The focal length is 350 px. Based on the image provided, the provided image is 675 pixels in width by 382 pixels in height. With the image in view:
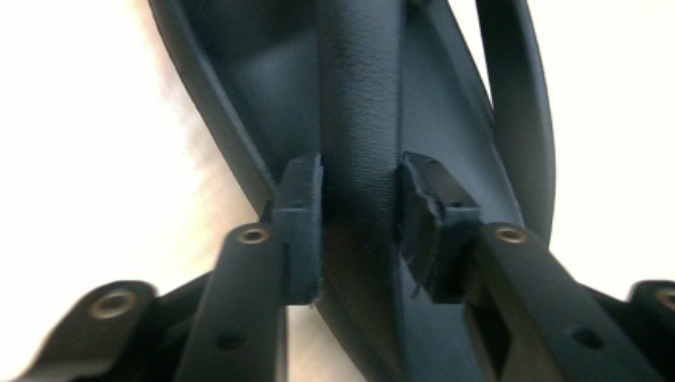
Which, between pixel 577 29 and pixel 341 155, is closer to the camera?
pixel 341 155

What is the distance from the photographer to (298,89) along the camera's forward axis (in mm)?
146

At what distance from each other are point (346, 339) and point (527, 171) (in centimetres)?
12.8

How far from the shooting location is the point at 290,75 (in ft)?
0.48

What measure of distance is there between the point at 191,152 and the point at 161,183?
0.059 feet

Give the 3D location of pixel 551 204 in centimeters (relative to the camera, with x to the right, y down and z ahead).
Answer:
(11.2, 0.7, 17.7)

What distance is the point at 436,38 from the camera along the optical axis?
0.569 ft

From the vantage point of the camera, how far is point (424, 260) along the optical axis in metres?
0.09

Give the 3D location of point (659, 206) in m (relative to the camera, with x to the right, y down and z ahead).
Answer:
(0.185, 0.009, 0.195)

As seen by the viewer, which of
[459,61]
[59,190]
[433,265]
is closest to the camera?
[433,265]

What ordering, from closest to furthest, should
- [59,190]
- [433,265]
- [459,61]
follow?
[433,265] → [59,190] → [459,61]

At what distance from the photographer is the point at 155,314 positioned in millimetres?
63

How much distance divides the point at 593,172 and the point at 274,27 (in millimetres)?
182

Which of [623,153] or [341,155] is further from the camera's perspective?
[623,153]

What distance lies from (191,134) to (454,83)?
0.13 m

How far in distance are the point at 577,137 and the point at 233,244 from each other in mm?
196

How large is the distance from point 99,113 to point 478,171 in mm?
176

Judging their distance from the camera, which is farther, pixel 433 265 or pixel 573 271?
pixel 573 271

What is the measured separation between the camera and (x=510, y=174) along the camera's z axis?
0.18 meters

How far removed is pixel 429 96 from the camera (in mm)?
172

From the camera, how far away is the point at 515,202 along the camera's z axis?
0.18 meters

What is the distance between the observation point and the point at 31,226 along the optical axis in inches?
5.25

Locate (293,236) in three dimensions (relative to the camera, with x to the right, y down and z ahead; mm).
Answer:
(-10, 11, 81)
